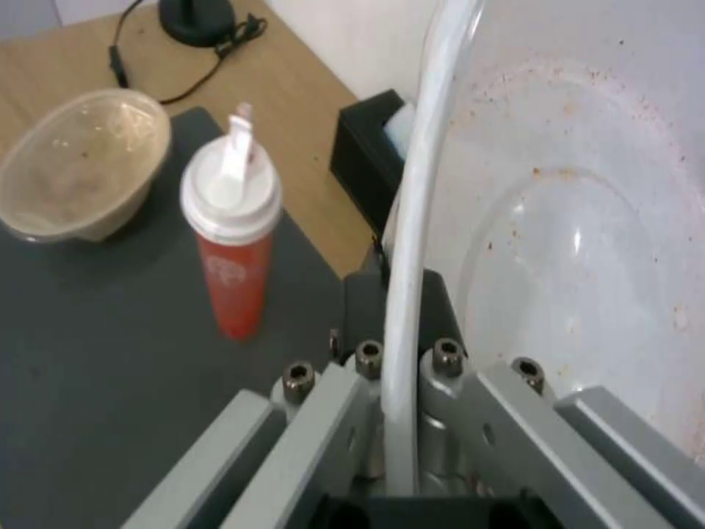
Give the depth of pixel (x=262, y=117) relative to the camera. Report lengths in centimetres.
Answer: About 64.2 cm
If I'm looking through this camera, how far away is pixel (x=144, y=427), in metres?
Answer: About 0.382 m
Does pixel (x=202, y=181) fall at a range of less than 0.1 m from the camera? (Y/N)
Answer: N
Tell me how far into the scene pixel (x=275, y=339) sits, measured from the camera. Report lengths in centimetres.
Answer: About 46.3 cm
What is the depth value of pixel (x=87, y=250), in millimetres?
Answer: About 449 mm
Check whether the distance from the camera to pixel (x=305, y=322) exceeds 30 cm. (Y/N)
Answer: Y
